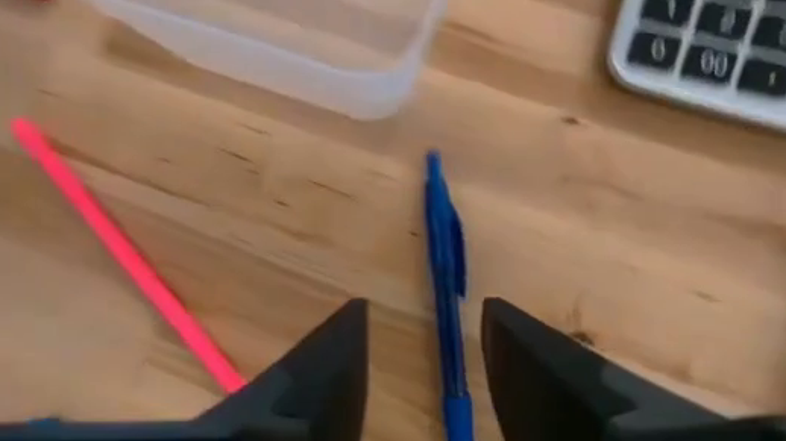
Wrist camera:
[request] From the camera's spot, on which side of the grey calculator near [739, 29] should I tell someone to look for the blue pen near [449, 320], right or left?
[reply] left
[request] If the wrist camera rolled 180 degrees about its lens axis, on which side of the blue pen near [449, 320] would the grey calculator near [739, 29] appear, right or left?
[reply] left
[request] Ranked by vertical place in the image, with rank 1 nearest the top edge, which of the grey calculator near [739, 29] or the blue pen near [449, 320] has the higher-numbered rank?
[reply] the blue pen
